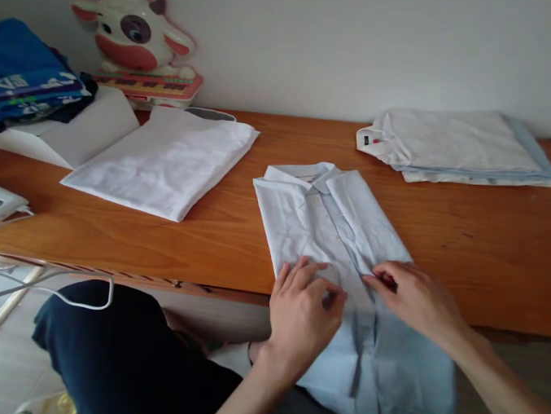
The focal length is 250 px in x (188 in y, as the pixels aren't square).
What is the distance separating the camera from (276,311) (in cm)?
35.8

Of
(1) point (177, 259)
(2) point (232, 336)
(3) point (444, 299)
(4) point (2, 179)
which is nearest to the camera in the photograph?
(3) point (444, 299)

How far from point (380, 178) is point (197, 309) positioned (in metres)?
0.70

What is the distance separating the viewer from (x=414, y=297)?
355 millimetres

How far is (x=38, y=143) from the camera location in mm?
416

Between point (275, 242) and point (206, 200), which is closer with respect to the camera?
point (275, 242)

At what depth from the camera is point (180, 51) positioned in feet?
1.69

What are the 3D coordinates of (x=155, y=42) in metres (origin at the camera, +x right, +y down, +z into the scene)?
(-0.251, -0.456, 0.487)

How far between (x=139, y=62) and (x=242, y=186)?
448mm

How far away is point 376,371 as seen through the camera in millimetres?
440

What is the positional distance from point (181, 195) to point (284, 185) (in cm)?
20.2

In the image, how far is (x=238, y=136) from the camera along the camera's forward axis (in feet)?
1.87

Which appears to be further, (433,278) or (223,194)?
(223,194)

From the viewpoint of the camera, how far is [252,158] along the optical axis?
22.46 inches

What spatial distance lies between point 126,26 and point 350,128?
575mm

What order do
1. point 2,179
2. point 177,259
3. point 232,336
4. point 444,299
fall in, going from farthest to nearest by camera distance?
point 232,336 > point 2,179 > point 177,259 > point 444,299

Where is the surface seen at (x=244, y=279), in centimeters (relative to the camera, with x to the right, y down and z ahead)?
(-5.1, 15.1, 40.5)

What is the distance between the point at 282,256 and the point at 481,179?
1.600 ft

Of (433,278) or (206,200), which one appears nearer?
(433,278)

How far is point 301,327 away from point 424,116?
67.3 centimetres

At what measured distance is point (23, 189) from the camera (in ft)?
1.52

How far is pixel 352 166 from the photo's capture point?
584 mm

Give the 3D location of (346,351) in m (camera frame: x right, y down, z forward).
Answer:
(0.123, 0.338, 0.478)
